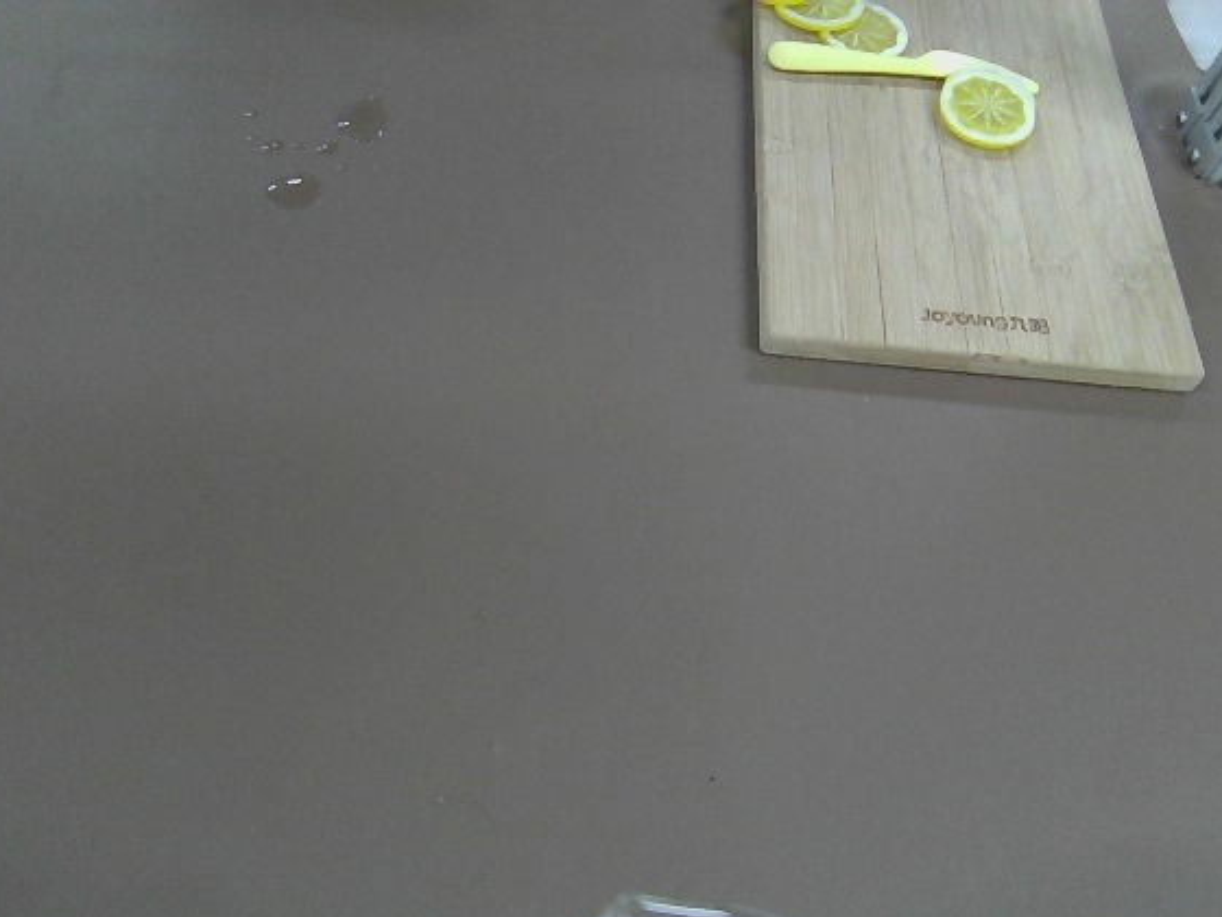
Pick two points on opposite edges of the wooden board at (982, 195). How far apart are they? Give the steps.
Physical size ≈ 23.9 cm
Edge pixels: (758, 195), (1151, 195)
Apparent size = 1151 - 758 = 393 px
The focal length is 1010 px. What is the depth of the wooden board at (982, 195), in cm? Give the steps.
Depth = focal length × physical size / apparent size = 1010 × 23.9 / 393 = 61.4 cm
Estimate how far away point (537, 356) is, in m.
0.532
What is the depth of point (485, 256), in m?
0.562
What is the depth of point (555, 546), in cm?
48.0
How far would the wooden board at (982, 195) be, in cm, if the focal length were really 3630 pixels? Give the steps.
Depth = focal length × physical size / apparent size = 3630 × 23.9 / 393 = 220.8 cm
